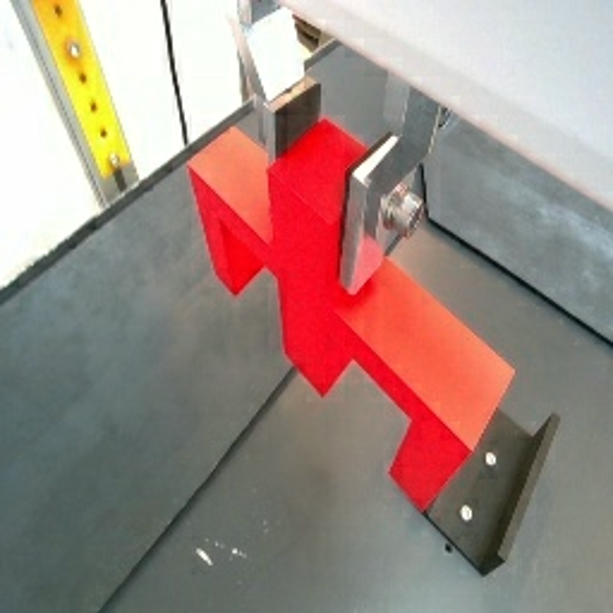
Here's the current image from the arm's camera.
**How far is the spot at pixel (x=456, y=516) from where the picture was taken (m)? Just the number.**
0.343

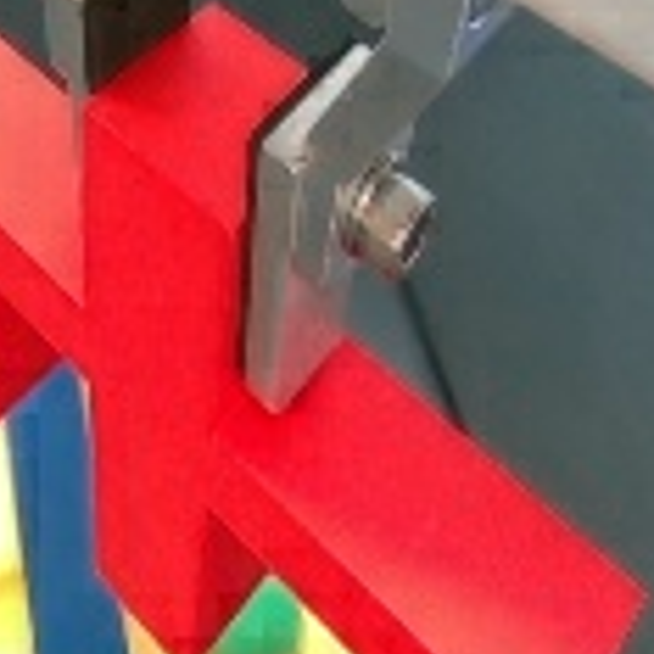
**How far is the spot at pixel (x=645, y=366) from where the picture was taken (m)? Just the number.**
0.453

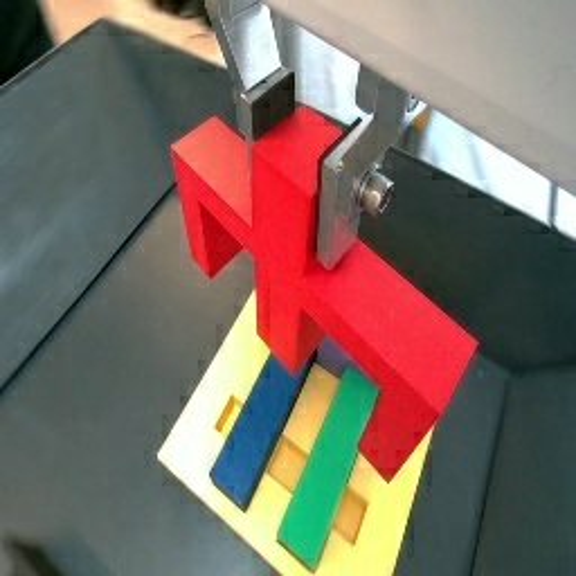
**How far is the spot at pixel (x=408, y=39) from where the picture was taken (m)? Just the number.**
0.069

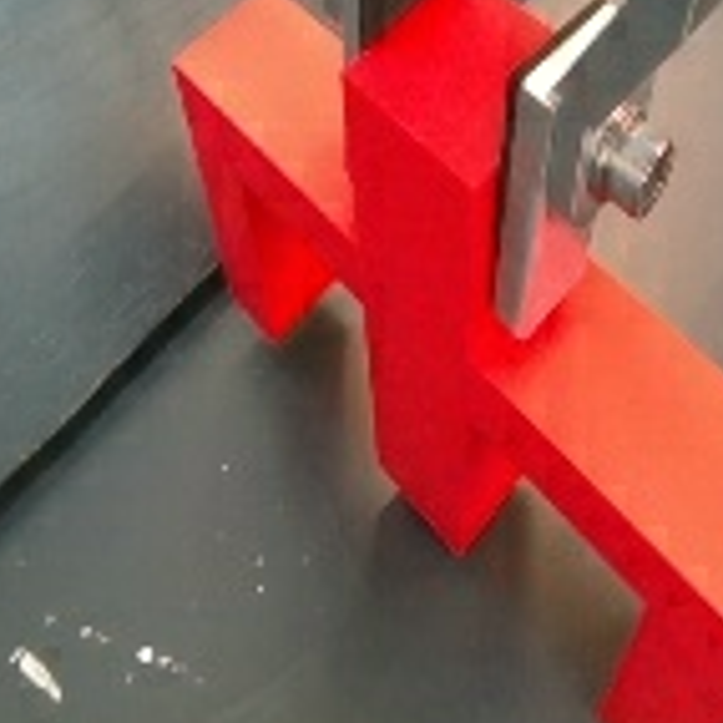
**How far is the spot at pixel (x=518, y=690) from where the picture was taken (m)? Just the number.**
0.189

